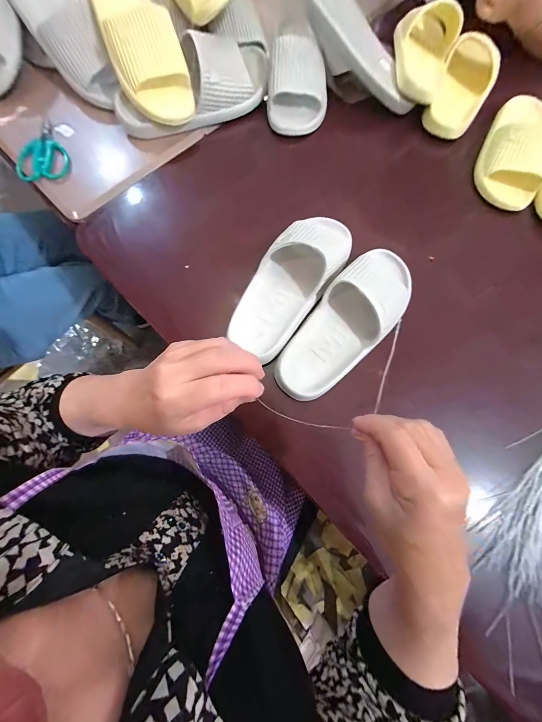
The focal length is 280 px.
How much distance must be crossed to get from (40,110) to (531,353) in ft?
3.174

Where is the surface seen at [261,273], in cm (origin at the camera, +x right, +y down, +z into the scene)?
(-1.4, -13.1, 41.1)

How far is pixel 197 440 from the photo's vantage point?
1.748 feet

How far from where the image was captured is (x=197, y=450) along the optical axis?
1.687 feet

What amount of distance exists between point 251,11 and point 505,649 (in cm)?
104.9

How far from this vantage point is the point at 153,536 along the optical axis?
24.9 cm

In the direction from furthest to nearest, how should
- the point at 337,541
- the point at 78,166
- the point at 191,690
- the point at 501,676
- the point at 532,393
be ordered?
the point at 337,541
the point at 78,166
the point at 532,393
the point at 501,676
the point at 191,690

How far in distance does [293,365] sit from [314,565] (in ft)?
3.167

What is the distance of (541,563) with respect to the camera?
346 mm

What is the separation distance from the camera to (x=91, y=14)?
45.1 cm

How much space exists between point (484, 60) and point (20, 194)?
1.986 metres

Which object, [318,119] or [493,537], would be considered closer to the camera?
[493,537]

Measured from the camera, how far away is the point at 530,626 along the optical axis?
322mm

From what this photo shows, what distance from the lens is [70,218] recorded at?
477mm

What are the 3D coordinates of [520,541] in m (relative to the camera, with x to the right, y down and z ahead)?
(0.316, 0.228, 0.349)

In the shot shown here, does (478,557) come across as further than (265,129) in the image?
No

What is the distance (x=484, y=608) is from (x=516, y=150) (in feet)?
2.234

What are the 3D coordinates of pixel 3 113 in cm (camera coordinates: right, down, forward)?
(-49.4, -45.7, 50.9)

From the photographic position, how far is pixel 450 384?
1.677ft

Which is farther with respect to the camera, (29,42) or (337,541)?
(337,541)

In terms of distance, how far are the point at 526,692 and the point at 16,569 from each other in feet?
1.772

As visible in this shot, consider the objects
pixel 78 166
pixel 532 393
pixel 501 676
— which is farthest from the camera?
pixel 78 166

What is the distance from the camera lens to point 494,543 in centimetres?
35.4
